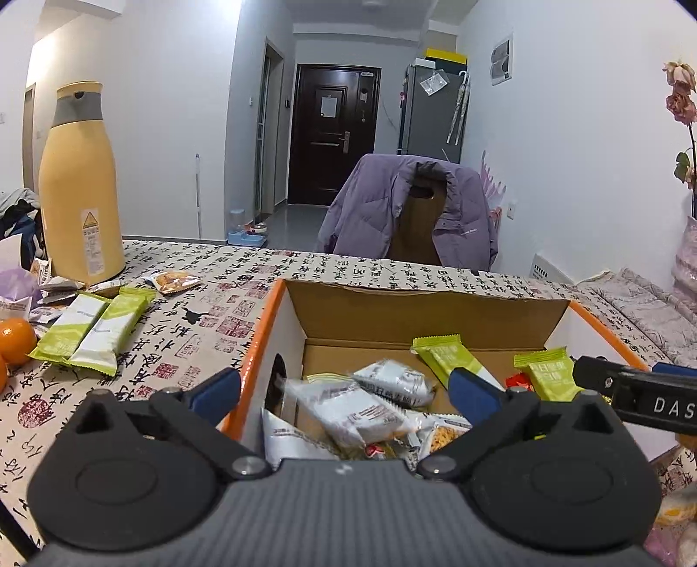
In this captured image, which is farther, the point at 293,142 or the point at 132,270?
the point at 293,142

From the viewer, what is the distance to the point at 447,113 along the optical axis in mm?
2530

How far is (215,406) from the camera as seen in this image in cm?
11.1

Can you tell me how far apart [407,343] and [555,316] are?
0.597ft

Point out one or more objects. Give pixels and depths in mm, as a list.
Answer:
- tall yellow bottle [79,183]: 322 mm
- orange-rimmed cardboard box [257,340]: 202 mm
- white-grey packet [349,406]: 195 mm
- purple jacket [372,207]: 1056 mm

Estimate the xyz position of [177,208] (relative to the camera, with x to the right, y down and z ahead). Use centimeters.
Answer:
(-144.9, -71.1, 249.9)

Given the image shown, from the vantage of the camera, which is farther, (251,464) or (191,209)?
(191,209)

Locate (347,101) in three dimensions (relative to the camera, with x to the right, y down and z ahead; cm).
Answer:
(3.8, -263.4, 400.8)

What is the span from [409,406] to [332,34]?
4.89 metres

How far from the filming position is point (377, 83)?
12.687 feet

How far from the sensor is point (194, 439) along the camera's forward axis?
66 mm

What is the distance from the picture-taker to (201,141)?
227.5cm

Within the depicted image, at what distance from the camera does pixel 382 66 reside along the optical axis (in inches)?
146.53

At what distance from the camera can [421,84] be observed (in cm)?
243.5

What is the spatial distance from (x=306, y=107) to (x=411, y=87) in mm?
2097

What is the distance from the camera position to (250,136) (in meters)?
2.86

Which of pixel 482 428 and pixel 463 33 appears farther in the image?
pixel 463 33

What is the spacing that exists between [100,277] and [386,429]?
452 millimetres
